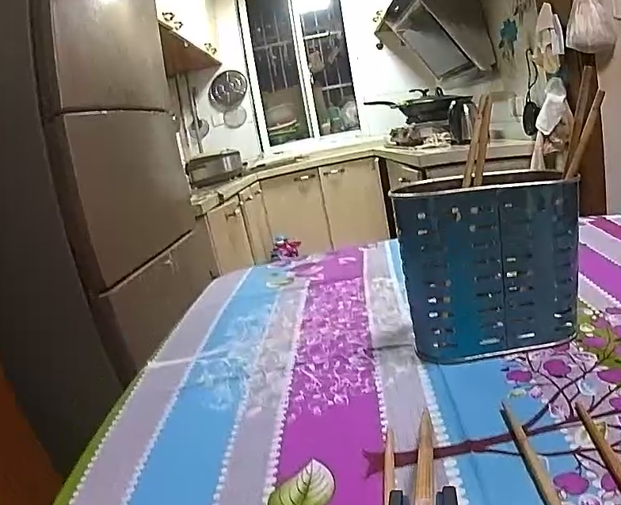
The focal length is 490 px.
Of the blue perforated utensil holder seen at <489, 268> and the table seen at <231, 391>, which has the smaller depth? The blue perforated utensil holder
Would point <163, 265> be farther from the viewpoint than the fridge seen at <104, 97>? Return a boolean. True
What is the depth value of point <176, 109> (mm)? 3315 millimetres
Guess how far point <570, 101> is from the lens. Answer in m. 1.466 metres
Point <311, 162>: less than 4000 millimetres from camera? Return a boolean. True
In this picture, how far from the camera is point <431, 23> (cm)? 232.0 centimetres
